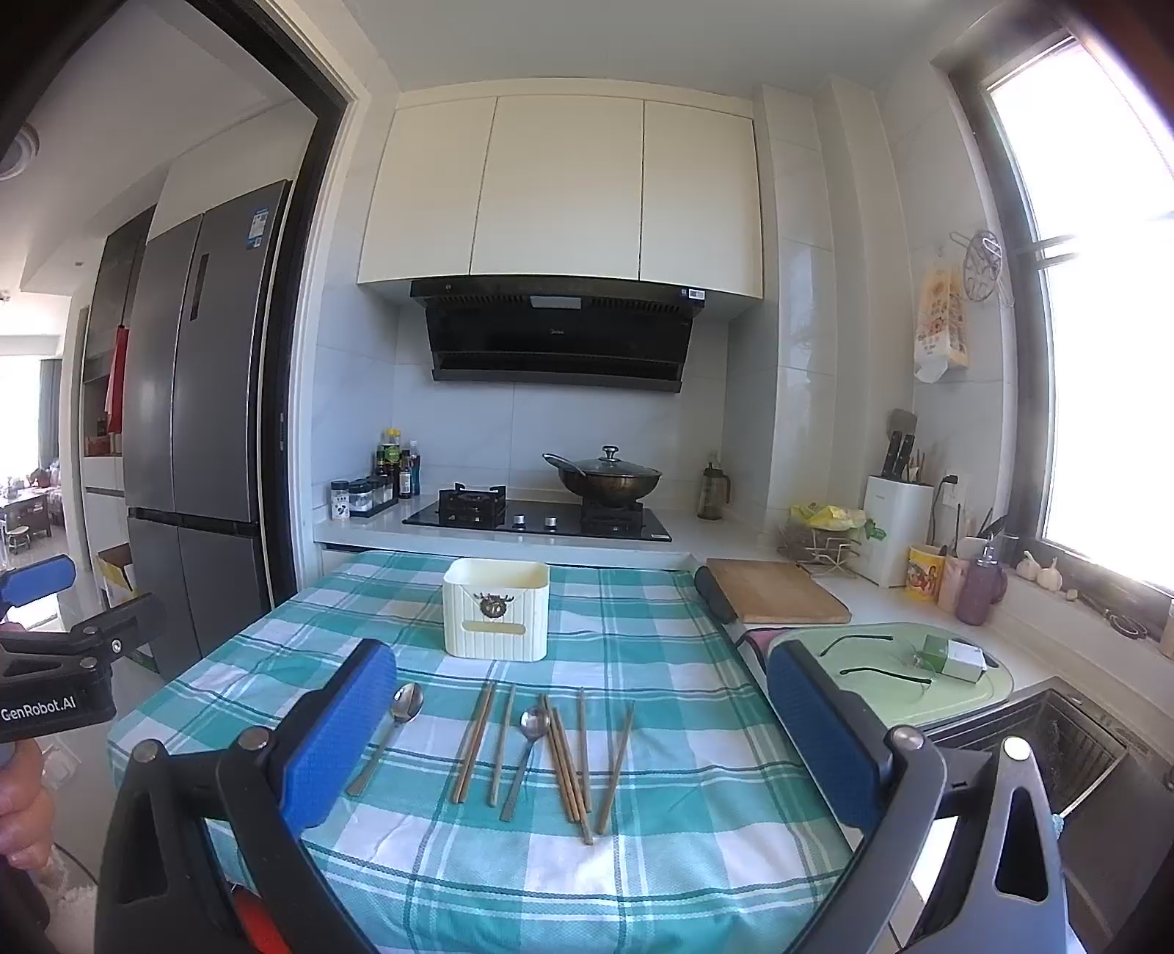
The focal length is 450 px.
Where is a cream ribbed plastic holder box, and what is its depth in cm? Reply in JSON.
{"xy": [495, 601], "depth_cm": 64.9}
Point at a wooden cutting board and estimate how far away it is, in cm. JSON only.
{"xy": [764, 591], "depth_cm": 80.4}
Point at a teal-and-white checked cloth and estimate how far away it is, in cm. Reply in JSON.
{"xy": [723, 849], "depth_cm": 31.7}
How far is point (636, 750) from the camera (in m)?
0.481
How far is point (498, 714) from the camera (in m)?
0.534
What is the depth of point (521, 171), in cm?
111.7
